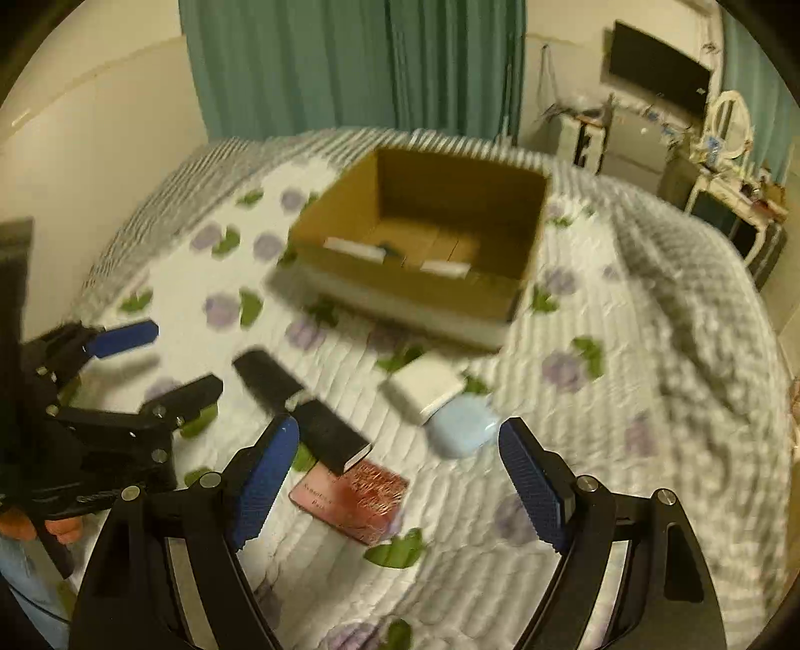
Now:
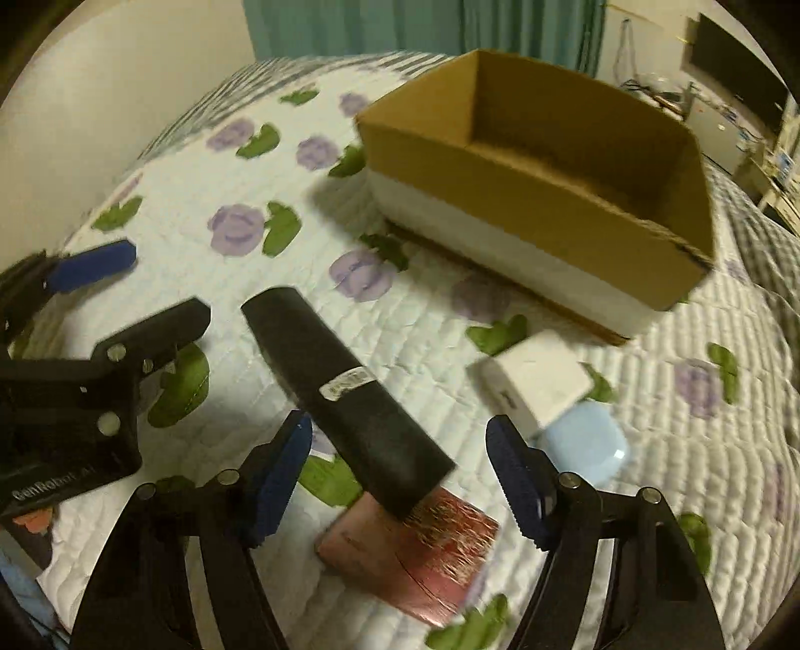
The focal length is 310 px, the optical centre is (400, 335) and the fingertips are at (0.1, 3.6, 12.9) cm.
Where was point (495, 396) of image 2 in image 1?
[397, 401]
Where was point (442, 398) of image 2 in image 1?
[362, 405]
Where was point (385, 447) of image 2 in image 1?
[326, 433]
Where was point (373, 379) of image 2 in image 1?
[317, 397]
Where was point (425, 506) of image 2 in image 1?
[355, 469]
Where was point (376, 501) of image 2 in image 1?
[324, 466]
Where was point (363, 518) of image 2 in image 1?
[317, 477]
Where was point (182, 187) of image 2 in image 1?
[178, 281]
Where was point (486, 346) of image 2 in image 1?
[390, 370]
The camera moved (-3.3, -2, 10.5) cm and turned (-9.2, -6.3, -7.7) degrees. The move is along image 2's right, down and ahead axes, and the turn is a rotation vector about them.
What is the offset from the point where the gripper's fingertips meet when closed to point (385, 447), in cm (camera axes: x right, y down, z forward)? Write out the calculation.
Same point in image 1: (326, 433)
Lens distortion: small
Without the rotation = (326, 433) rotated by (9.2, 6.3, 7.7) degrees = (355, 371)
Disparity in y = 371 - 447 = -76 px
Pixels from centre = 371 - 335 = 36 px
Depth = (focal length * move down - pixels from centre * move ahead) / disparity = (310 * (-2) - 36 * 10.5) / (-76) = (-620 - 378) / (-76) = -998 / (-76) = 13.1 cm
Right of the camera ≈ -0.7 cm
Down from the camera ≈ 5.0 cm
From the fingertips = (right, down, depth) - fingertips = (-0.7, 5.0, 13.1) - (0.1, 3.6, 12.9) = (-0.8, 1.4, 0.2) cm
Would closing now pinch that exact spot? maybe
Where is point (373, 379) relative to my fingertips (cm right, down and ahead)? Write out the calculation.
Same point in image 1: (317, 397)
Lens distortion: small
Without the rotation = (317, 397) rotated by (9.2, 6.3, 7.7) degrees = (350, 337)
Disparity in y = 337 - 379 = -42 px
Pixels from centre = 337 - 335 = 2 px
Depth = (focal length * move down - pixels from centre * move ahead) / disparity = (310 * (-2) - 2 * 10.5) / (-42) = (-620 - 21) / (-42) = -641 / (-42) = 15.3 cm
Right of the camera = (x - centre x) * depth / focal length = (373 - 400) * 15.3 / 310 = -1.3 cm
Down from the camera = (y - centre y) * depth / focal length = (379 - 335) * 15.3 / 310 = 2.2 cm
From the fingertips = (right, down, depth) - fingertips = (-1.3, 2.2, 15.3) - (0.1, 3.6, 12.9) = (-1.4, -1.4, 2.4) cm
Would closing now pinch that exact spot? no
